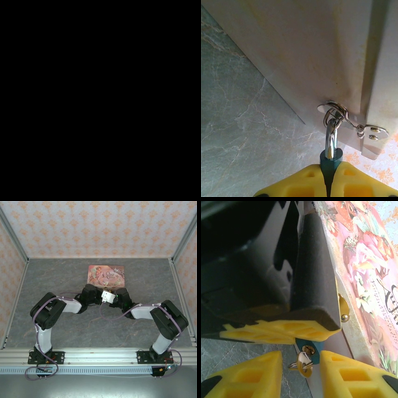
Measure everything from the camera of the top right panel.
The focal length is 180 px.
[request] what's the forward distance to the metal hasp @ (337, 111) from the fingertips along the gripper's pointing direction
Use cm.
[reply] Approx. 1.6 cm
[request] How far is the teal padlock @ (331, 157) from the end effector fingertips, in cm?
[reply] Approx. 1.2 cm
